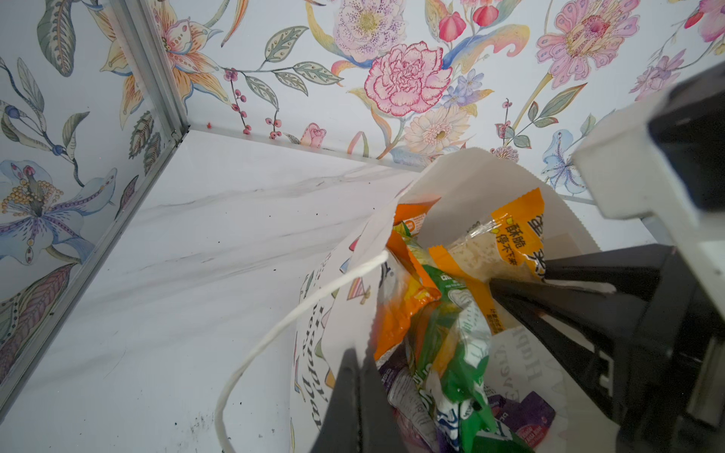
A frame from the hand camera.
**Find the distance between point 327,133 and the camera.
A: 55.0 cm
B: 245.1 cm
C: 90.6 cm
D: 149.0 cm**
A

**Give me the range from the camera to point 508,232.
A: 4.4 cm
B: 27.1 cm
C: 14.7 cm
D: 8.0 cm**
C

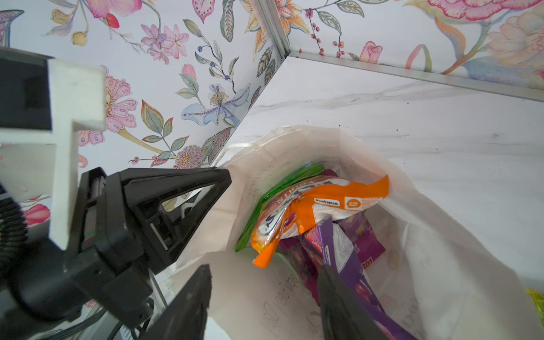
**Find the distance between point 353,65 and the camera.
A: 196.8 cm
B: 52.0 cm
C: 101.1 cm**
B

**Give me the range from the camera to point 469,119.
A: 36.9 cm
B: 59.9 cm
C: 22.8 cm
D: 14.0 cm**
A

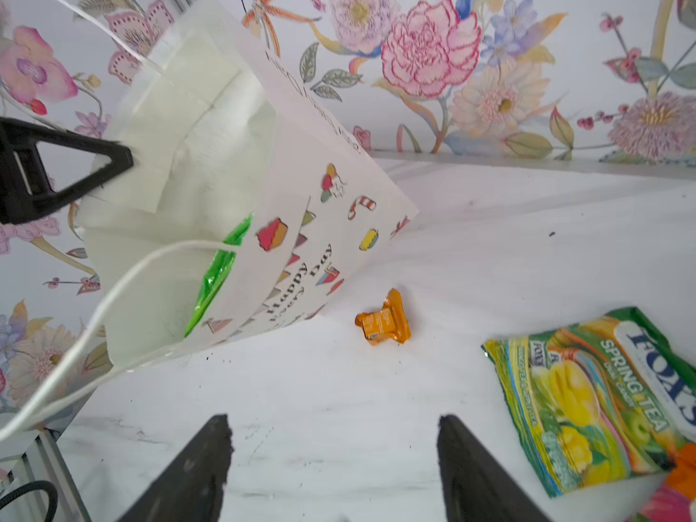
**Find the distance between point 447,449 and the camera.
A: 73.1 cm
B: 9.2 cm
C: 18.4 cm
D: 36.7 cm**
B

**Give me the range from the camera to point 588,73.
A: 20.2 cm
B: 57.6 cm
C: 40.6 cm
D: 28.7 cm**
C

